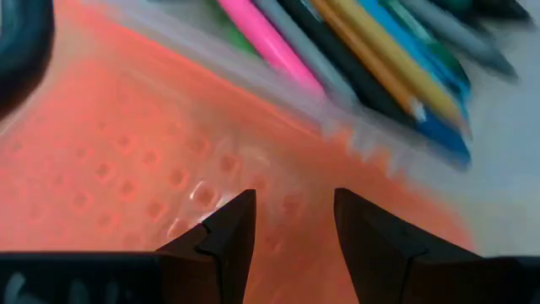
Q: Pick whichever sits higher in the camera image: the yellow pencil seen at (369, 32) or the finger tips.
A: the yellow pencil seen at (369, 32)
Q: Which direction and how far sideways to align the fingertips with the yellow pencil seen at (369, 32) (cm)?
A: 3.2 right
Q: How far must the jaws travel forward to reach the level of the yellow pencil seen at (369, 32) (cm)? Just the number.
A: 3.0
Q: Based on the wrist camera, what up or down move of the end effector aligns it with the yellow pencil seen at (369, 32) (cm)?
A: 6.5 up
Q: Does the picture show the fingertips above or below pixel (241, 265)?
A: above
